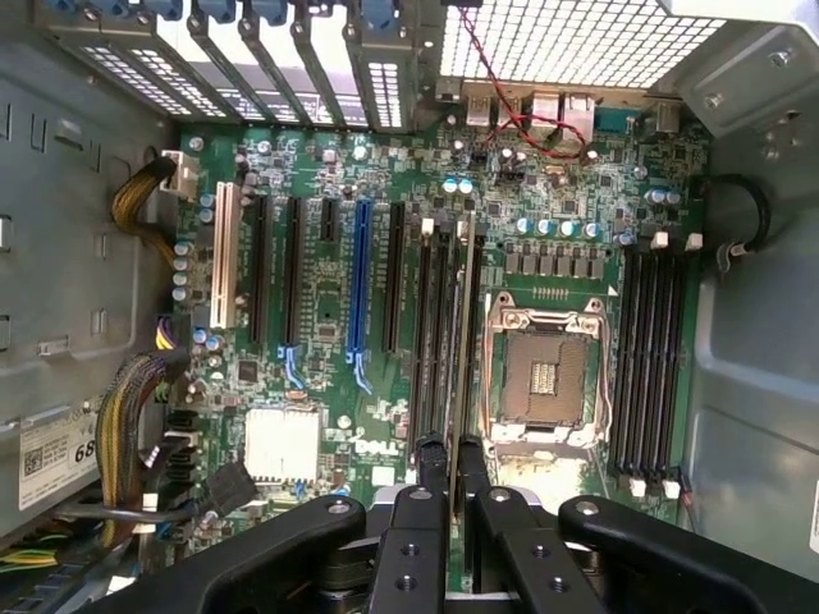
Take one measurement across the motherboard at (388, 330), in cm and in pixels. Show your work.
Physical span ≈ 30.7 cm
Edges: (190, 338), (694, 318)
Span in pixels = √((694 − 190)² + (338 − 318)²) = 504 px
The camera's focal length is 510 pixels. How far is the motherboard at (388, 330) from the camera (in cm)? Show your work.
Distance from the camera = focal length × physical span / span in pixels = 510 × 30.7 / 504 = 31.1 cm
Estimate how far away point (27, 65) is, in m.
0.20
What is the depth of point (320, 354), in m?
0.31
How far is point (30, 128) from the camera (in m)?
0.20
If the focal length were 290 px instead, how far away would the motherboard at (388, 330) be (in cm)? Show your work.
Distance from the camera = focal length × physical span / span in pixels = 290 × 30.7 / 504 = 17.7 cm
